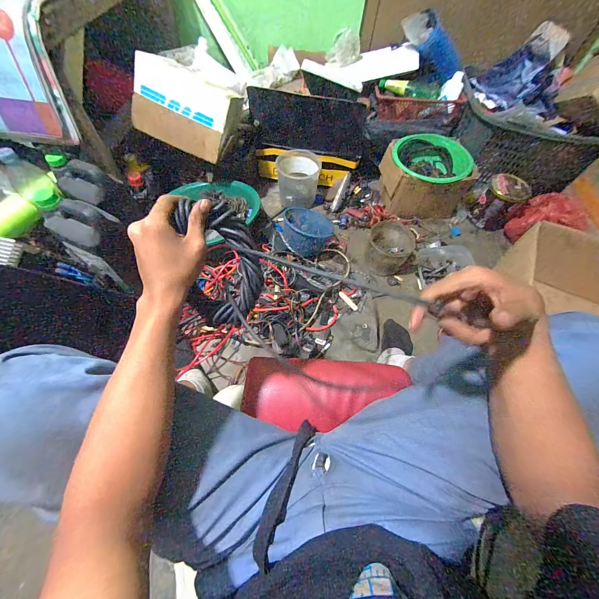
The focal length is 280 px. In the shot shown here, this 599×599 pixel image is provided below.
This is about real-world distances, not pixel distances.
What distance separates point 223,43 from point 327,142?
481 mm

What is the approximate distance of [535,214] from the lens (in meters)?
0.977

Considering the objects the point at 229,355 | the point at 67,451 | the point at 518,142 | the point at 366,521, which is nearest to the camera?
the point at 67,451

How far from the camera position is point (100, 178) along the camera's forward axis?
2.455 feet

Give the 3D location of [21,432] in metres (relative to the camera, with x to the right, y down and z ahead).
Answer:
(-0.286, 0.137, 0.285)

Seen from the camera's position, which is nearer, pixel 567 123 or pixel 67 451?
pixel 67 451

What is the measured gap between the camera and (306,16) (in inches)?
39.27

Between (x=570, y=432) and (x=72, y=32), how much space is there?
45.87 inches

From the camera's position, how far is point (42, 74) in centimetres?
58.5

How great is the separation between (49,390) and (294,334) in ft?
1.859

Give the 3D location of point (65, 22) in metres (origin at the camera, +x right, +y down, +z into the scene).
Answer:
(-0.513, -0.607, 0.606)

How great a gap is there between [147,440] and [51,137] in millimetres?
823

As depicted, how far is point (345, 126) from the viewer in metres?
0.989

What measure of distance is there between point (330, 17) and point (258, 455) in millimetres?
1376

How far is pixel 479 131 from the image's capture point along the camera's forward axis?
0.951 m

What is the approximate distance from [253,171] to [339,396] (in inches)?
36.91

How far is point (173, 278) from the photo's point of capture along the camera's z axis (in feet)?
1.045

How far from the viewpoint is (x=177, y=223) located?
1.085ft

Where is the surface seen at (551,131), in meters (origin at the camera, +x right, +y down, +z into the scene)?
(0.792, -0.528, 0.868)

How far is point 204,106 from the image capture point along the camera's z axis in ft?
2.573

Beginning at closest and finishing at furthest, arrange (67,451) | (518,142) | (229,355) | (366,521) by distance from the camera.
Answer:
(67,451) < (366,521) < (229,355) < (518,142)

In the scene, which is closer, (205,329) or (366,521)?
(366,521)
